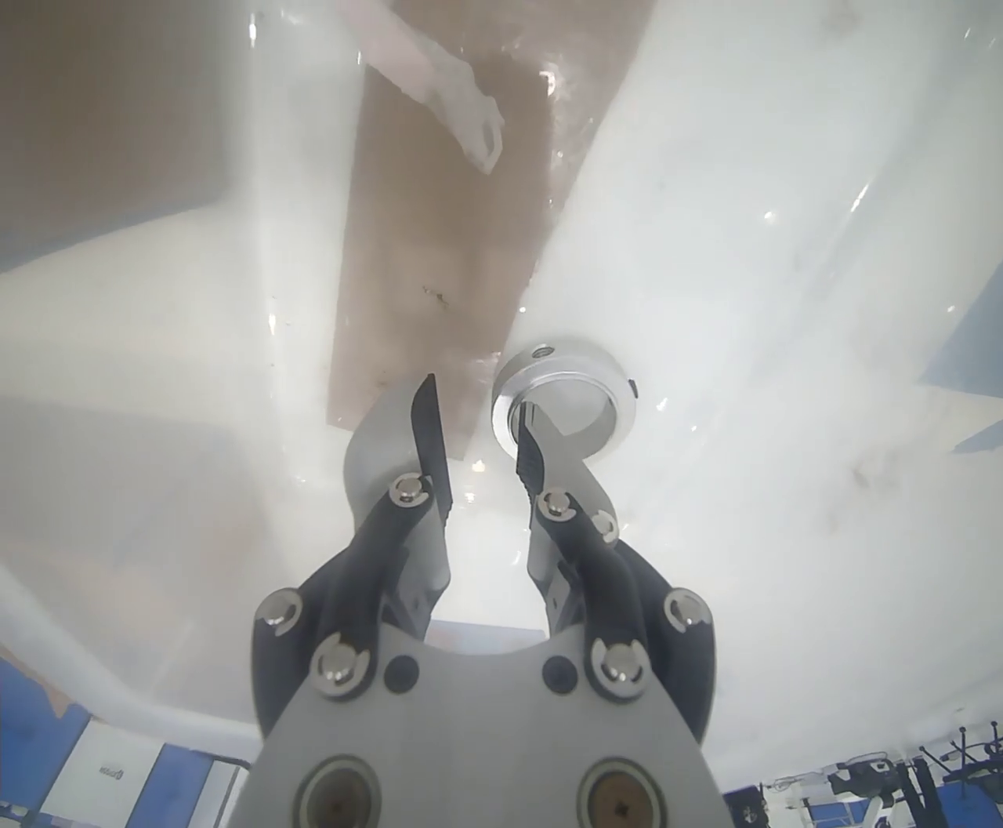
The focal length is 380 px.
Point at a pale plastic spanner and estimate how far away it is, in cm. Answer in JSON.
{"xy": [454, 80], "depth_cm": 8.9}
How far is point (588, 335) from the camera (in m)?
0.126
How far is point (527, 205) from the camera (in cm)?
10.4
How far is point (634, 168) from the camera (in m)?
0.097
